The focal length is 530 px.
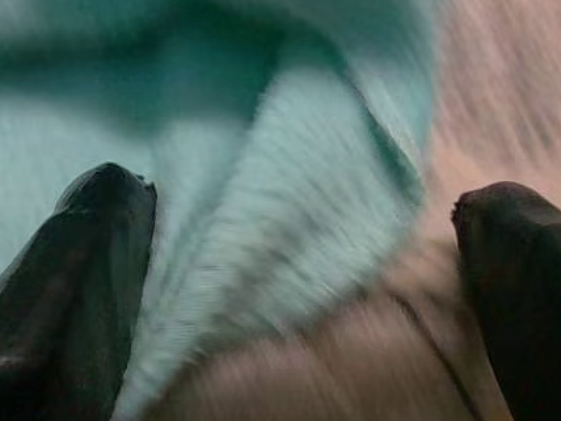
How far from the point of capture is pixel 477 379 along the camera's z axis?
97 mm

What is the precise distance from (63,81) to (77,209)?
3.3 cm

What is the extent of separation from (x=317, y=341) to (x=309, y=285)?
11 mm

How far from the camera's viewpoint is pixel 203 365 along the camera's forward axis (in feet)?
0.289

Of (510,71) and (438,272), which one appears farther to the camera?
(510,71)

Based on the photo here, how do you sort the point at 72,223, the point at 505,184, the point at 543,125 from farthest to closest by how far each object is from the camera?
the point at 543,125
the point at 505,184
the point at 72,223

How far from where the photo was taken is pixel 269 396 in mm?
91

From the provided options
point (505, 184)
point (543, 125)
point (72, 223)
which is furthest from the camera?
point (543, 125)

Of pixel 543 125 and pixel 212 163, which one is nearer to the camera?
pixel 212 163

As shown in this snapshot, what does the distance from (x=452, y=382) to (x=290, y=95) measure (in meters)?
0.057

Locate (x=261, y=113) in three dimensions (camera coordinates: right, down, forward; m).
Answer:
(-0.003, -0.016, 0.090)

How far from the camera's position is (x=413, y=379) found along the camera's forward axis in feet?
0.316

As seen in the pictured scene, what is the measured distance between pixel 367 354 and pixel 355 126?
39 mm

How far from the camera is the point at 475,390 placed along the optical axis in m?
0.097

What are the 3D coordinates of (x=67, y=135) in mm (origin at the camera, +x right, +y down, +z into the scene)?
(-39, -14, 96)

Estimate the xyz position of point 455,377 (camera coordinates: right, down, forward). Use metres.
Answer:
(0.031, 0.029, 0.097)

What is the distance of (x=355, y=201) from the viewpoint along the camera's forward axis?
3.68 inches

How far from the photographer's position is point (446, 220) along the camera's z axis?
102mm

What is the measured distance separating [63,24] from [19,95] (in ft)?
0.051

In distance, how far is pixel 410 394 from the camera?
0.315 feet

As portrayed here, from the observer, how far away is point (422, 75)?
0.097 meters

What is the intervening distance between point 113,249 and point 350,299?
4.3 cm

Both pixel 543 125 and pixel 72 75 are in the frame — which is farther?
pixel 543 125
